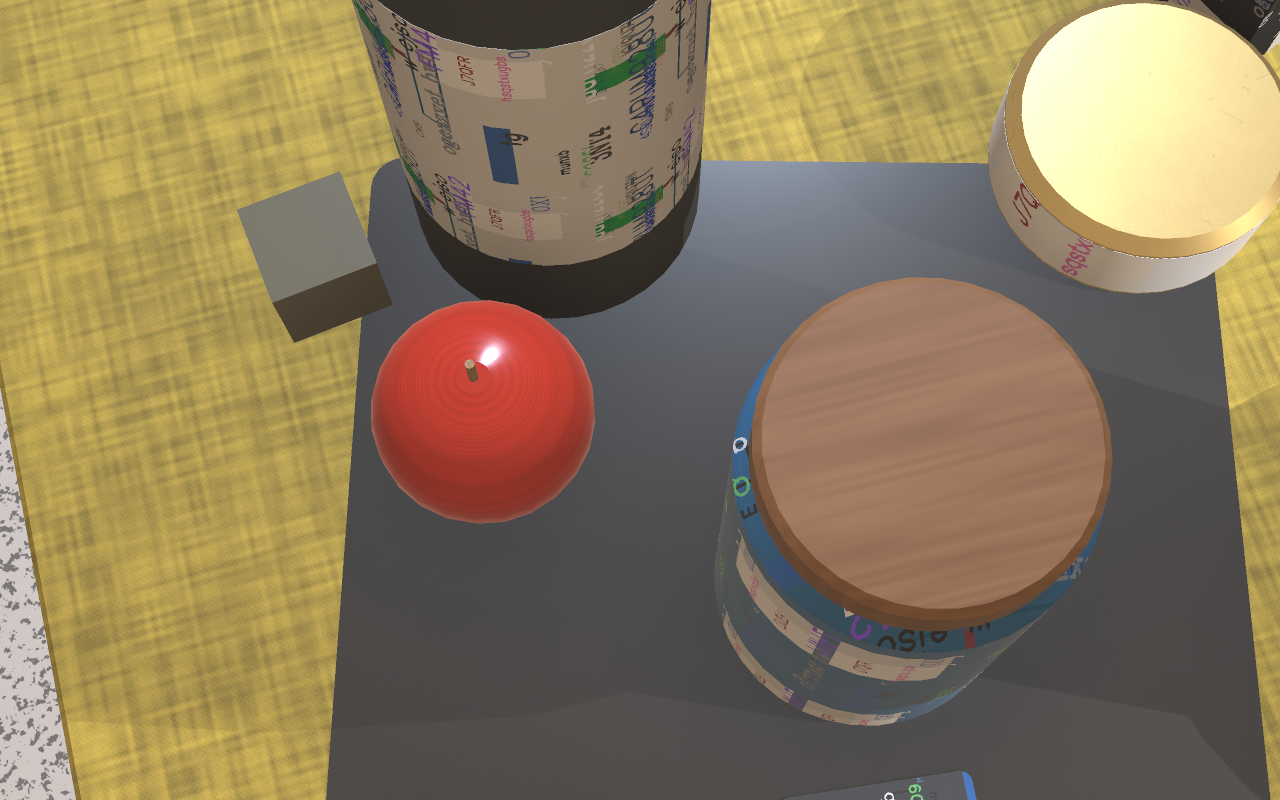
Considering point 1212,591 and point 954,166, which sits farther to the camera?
point 954,166

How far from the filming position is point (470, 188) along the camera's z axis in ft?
1.418

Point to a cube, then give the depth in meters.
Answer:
(314, 257), 0.480 meters

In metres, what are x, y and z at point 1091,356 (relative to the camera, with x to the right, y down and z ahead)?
(0.135, -0.013, 0.503)

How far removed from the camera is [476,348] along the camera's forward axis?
44.4 cm

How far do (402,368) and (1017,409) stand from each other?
0.170 m

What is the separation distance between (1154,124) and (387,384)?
0.233m

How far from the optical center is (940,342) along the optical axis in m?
0.361

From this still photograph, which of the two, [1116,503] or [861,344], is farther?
[1116,503]

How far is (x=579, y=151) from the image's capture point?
1.340 ft

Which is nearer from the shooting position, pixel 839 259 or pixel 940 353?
pixel 940 353

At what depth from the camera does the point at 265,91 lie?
53.4 cm

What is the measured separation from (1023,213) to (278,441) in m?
0.230

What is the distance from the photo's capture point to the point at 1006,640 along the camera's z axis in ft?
1.213

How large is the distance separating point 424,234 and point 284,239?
48mm

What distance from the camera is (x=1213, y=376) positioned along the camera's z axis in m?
0.500

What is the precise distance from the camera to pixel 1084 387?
1.172ft

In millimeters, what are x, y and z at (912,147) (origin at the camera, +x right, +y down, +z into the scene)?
(85, -79, 526)
